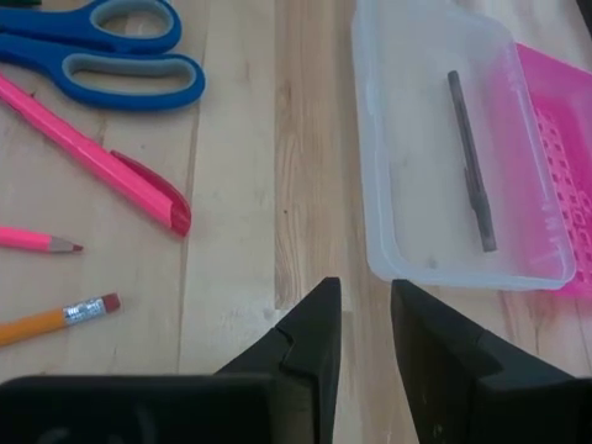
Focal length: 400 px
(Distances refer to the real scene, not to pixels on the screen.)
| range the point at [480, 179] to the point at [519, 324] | 10.2 centimetres |
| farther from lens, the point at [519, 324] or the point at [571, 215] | the point at [571, 215] |
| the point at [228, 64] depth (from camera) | 24.9 centimetres |
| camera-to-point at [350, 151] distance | 25.7 centimetres |
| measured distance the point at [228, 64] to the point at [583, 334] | 30.5 centimetres |
